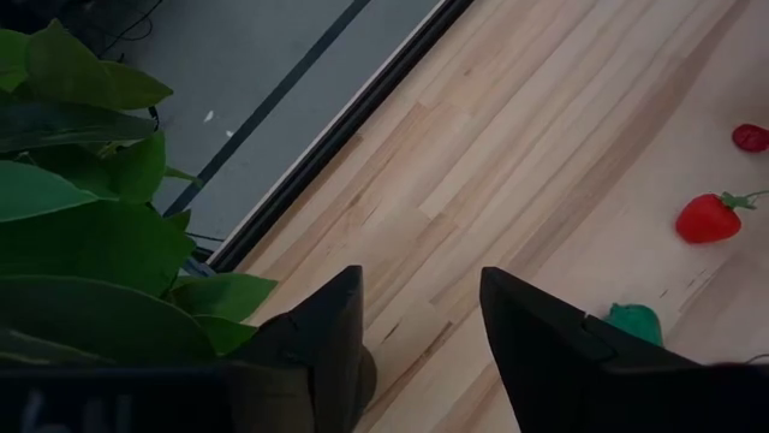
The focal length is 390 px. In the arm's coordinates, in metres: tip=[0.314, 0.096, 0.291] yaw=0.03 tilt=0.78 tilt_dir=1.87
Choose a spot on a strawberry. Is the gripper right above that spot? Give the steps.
Strawberry: pixel (709, 223)
Going straight down, the gripper lands at: (477, 353)
Offset right in the image ≈ 0.206 m
Offset up in the image ≈ 0.099 m
Image right, in the arm's axes = (cos(yaw), sin(yaw)) = (cos(0.03), sin(0.03)) = (1.000, 0.030)
Image up, in the arm's axes = (-sin(yaw), cos(yaw)) = (-0.030, 1.000)
Move = offset right · image right + offset up · image up = 0.206 · (1.000, 0.030) + 0.099 · (-0.030, 1.000) = (0.203, 0.105) m
Target = tip + move = (0.314, 0.096) + (0.203, 0.105) = (0.517, 0.201) m
Distance to move = √(0.203² + 0.105²) = 0.229 m
Lined up (within 0.02 m)? 0.229 ≥ 0.02, so no
